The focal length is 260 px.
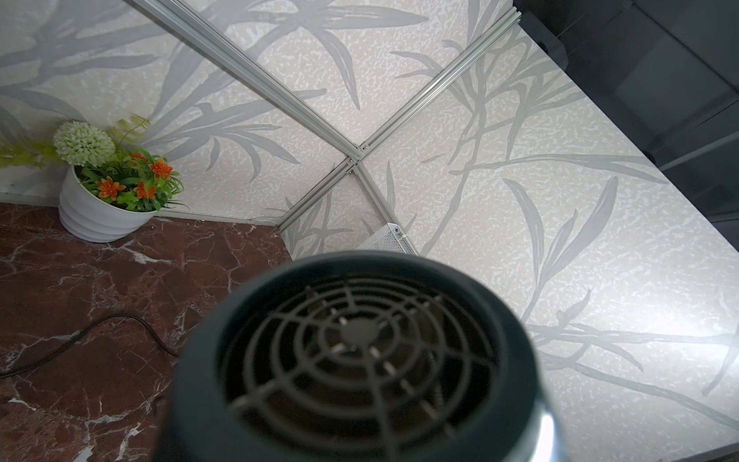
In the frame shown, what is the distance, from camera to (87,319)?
397 millimetres

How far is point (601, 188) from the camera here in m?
0.630

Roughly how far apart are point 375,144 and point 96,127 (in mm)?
642

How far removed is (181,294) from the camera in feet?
1.749

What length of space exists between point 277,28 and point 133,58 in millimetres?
216

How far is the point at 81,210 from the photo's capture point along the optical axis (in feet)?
1.325

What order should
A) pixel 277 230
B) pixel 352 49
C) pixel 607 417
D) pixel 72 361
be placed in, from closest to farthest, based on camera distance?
pixel 72 361 < pixel 352 49 < pixel 607 417 < pixel 277 230

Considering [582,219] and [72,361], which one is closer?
[72,361]

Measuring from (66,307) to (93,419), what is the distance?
0.522 feet

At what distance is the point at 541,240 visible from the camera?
0.675 metres

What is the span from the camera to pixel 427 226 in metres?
0.791

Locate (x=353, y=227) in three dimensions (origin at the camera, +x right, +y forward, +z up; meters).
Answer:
(-0.050, 0.884, 0.007)

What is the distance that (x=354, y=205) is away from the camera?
885 mm

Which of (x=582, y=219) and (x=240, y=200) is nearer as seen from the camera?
(x=582, y=219)

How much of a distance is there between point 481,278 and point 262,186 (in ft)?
2.223

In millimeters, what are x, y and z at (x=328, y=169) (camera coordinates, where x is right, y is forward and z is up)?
(-135, 873, 191)

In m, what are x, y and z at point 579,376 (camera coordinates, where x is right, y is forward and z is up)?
(0.515, 0.629, -0.334)

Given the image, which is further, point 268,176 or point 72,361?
point 268,176

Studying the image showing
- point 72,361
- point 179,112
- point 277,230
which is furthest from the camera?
point 277,230

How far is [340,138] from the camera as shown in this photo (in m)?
0.709

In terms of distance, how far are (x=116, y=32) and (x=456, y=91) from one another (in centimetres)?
75.3

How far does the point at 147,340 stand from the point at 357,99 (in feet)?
2.145

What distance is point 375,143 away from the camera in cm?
84.7
